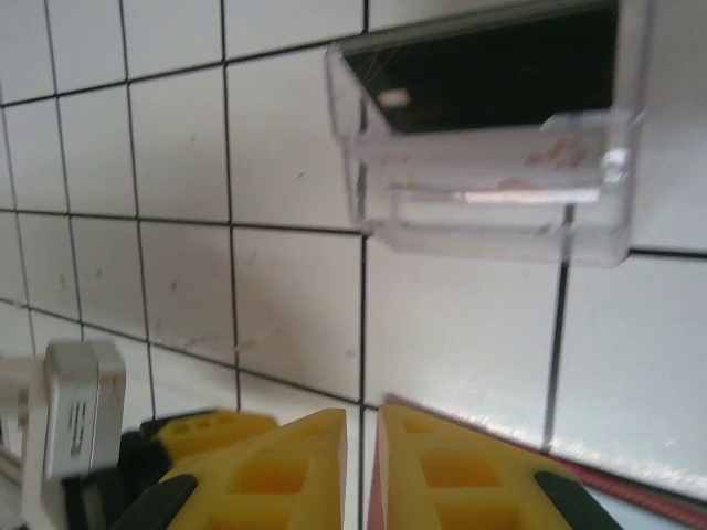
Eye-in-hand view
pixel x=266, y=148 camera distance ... 26.0 centimetres
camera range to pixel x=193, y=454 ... 21.3 centimetres
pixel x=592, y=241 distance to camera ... 18.0 centimetres
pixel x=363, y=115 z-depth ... 22.4 centimetres
